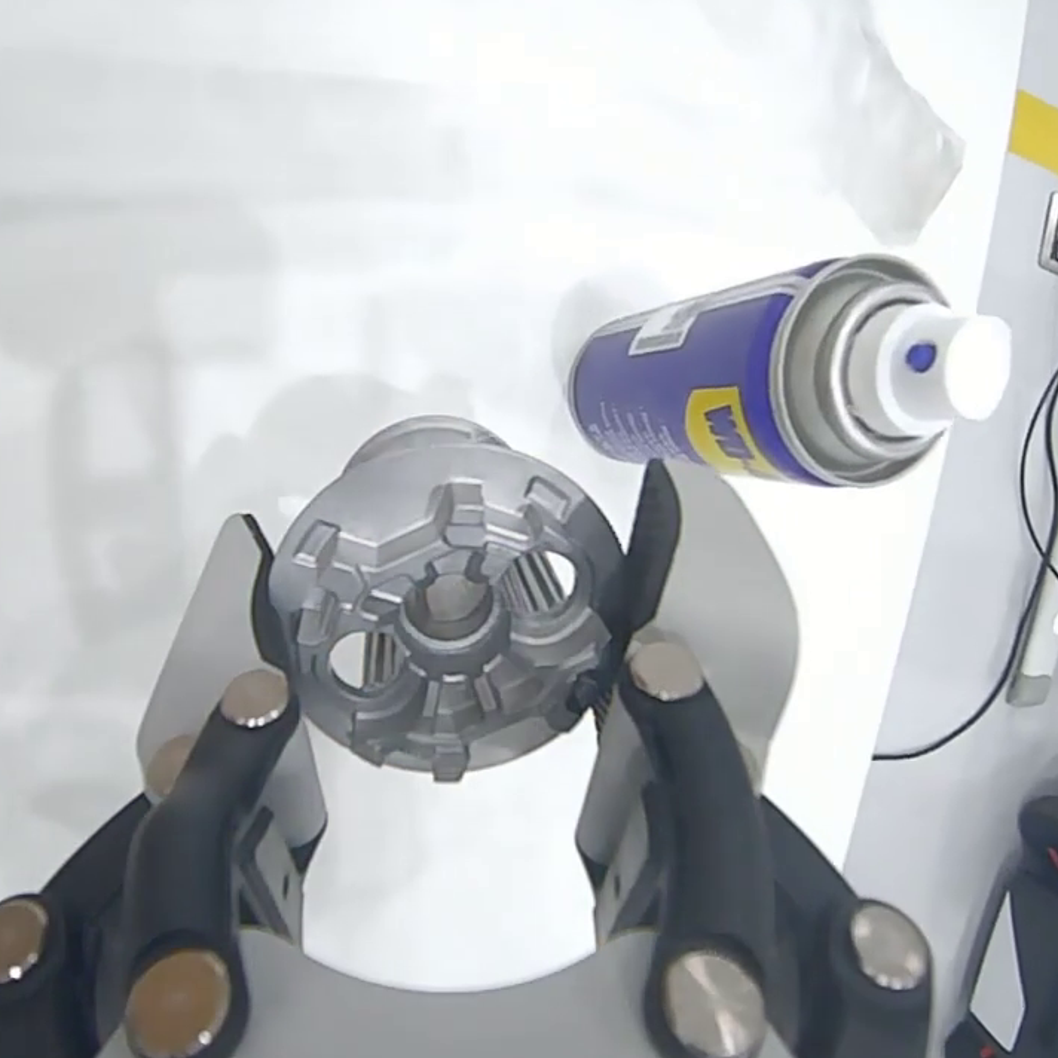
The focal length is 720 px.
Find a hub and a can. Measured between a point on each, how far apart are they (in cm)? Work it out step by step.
Hub: pixel (443, 651), depth ≈ 10.6 cm
Can: pixel (737, 391), depth ≈ 13.9 cm
Difference across the image ≈ 7.1 cm
Depth difference = 13.9 − 10.6 = 3.3 cm
Total distance = √(difference across the image² + depth difference²) = √(7.1² + 3.3²) = 7.8 cm
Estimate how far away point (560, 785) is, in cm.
23.5
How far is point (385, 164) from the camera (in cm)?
19.4
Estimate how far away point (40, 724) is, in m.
0.192
